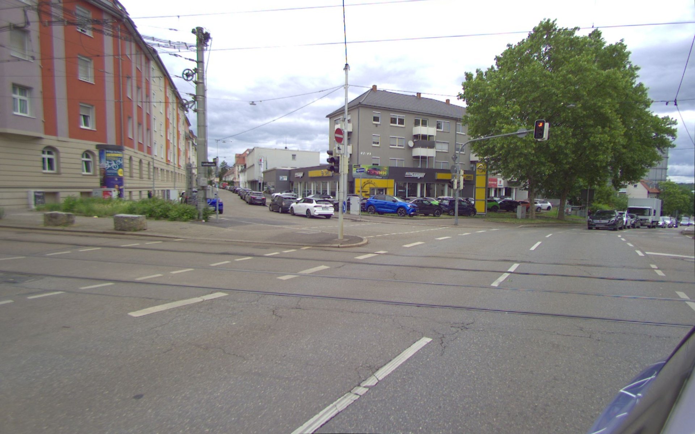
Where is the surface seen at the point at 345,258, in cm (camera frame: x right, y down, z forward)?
(6, 112, 917)

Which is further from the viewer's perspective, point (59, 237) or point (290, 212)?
point (290, 212)

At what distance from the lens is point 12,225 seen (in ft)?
45.6

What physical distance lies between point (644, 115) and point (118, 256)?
4228 cm

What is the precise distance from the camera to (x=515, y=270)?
8.15 meters

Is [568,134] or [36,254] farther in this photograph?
[568,134]

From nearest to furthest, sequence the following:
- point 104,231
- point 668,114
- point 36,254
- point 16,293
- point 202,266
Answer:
point 16,293 → point 202,266 → point 36,254 → point 104,231 → point 668,114

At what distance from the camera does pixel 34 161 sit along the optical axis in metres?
23.1

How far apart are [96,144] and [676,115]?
53507 mm

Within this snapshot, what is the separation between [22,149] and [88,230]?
14.9 meters

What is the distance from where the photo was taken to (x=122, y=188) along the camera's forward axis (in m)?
24.7

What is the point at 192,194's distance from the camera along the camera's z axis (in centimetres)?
1752

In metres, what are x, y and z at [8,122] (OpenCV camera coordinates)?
(-19.62, -5.09, 21.07)

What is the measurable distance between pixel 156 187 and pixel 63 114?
17623 millimetres

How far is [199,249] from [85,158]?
76.3 feet

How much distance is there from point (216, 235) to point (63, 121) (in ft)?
66.7

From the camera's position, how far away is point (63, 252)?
9244 millimetres

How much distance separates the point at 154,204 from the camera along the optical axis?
1728 centimetres

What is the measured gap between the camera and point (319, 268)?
7.93 meters

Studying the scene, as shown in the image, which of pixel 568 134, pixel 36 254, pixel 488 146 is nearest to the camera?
pixel 36 254

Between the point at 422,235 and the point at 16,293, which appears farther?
the point at 422,235

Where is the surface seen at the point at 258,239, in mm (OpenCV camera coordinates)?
(-2860, 859, 12154)

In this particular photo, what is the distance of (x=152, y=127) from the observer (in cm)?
3977
